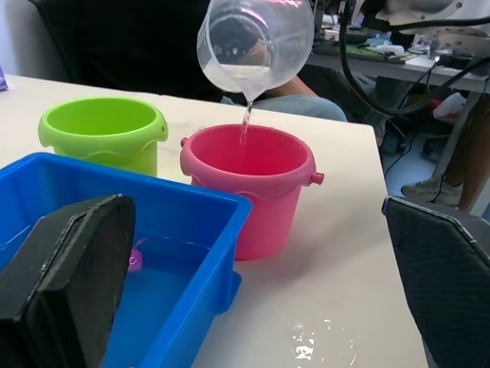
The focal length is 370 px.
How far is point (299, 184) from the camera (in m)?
0.29
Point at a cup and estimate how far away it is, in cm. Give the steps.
Position in the image: (124, 146)
Edges: (44, 114), (157, 141)
Apparent size = √((157 - 44)² + (141 - 114)²) = 116 px
Actual size ≈ 10.9 cm
Distance = focal length · actual size / apparent size = 370 · 10.9 / 116 = 34.8 cm
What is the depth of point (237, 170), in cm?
37.9
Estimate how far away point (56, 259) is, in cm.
6.2
